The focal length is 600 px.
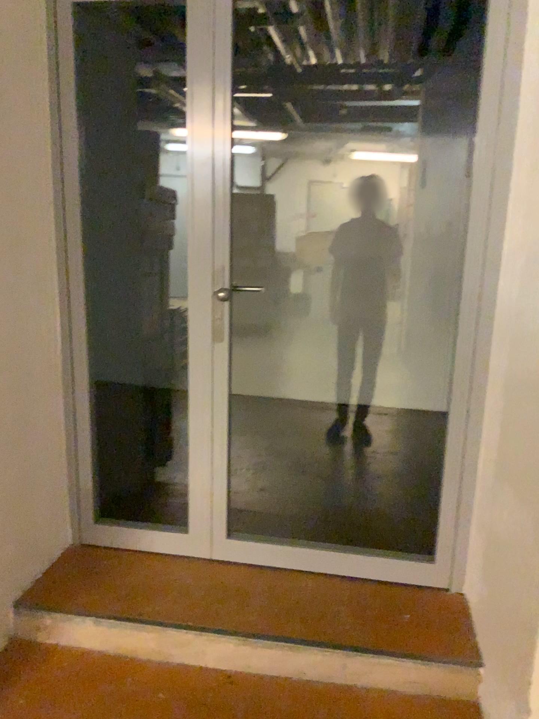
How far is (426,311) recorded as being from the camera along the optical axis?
412cm

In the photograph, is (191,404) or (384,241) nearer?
(191,404)

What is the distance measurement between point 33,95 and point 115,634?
1.77 m

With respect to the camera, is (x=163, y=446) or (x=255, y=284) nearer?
(x=163, y=446)

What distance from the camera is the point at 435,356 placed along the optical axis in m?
4.17

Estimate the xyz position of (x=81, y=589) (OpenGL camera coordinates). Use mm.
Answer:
(-662, -842, -2115)

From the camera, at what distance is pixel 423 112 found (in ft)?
12.7

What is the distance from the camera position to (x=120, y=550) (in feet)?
7.72

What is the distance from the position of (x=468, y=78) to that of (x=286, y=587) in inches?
128

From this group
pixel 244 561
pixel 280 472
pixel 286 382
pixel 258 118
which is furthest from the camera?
pixel 286 382

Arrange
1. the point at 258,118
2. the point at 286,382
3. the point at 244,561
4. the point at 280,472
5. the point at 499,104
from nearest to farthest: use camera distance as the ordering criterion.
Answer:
the point at 499,104 → the point at 244,561 → the point at 280,472 → the point at 258,118 → the point at 286,382

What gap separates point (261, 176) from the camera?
414 centimetres

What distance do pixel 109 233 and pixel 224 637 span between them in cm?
325

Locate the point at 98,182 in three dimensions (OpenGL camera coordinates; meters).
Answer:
(-1.25, 1.24, -4.38)

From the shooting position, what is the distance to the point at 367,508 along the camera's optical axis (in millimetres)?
2783

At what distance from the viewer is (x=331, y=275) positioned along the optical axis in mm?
4195

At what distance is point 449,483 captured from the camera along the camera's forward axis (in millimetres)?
2086

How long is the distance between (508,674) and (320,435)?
278 cm

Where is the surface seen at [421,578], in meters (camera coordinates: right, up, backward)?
(0.55, -0.81, -2.14)

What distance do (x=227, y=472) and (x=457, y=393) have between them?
61.4 inches

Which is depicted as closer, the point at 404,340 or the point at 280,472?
the point at 280,472

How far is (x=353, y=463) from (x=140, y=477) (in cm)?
118

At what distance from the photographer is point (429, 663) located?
184 cm
